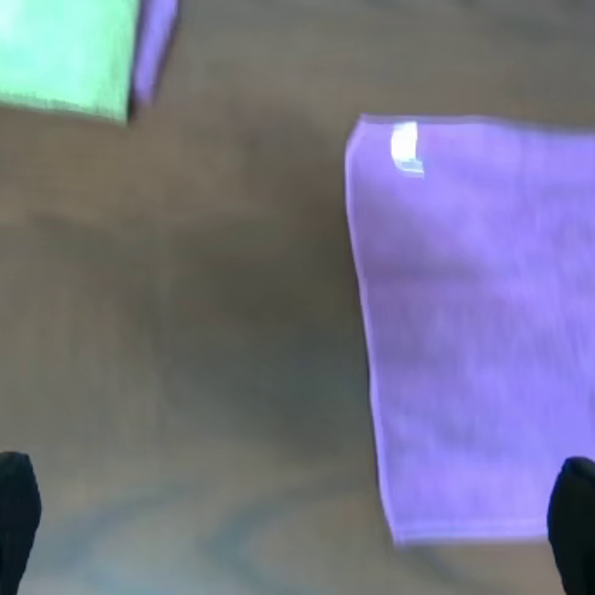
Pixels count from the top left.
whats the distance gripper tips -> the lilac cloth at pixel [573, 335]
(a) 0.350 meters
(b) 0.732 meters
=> (a)
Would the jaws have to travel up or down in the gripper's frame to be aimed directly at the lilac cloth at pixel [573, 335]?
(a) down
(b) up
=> (a)
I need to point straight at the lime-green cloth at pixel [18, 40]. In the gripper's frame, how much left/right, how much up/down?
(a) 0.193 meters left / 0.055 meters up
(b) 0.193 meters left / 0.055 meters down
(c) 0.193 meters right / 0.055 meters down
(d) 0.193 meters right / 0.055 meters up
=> (a)
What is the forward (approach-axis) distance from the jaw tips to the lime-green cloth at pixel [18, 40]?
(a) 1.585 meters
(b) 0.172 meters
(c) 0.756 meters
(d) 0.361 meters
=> (d)
